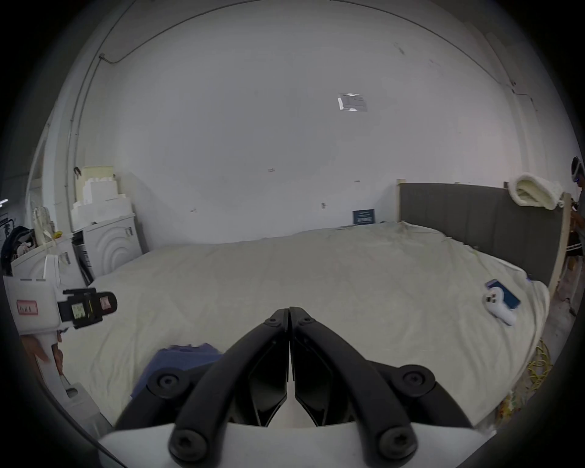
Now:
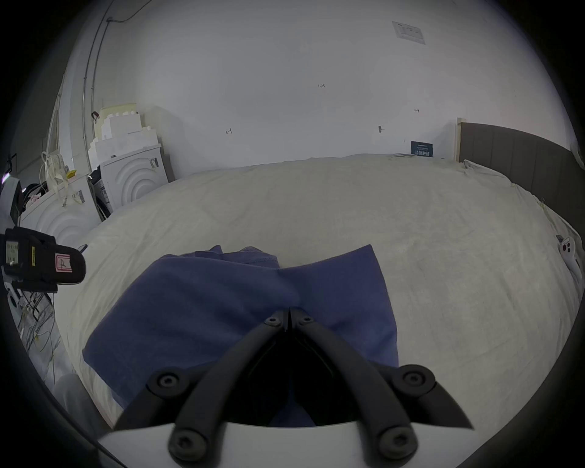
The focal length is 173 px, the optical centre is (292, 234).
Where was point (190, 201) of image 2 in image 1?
[165, 291]
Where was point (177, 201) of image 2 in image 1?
[154, 287]
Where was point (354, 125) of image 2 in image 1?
[300, 204]
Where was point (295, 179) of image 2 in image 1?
[241, 276]
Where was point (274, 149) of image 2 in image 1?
[232, 228]
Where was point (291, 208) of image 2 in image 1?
[233, 311]
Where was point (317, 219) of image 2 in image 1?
[246, 322]
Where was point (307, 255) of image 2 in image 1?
hidden
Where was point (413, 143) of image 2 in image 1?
[355, 213]
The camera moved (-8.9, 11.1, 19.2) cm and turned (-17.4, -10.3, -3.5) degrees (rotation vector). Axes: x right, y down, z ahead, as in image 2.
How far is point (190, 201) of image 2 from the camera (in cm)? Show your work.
Same point in image 1: (165, 291)
Lens distortion: too large to triangulate
Depth ≈ 45.6 cm
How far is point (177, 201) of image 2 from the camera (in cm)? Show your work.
Same point in image 1: (154, 287)
Lens distortion: too large to triangulate
Depth ≈ 48.6 cm
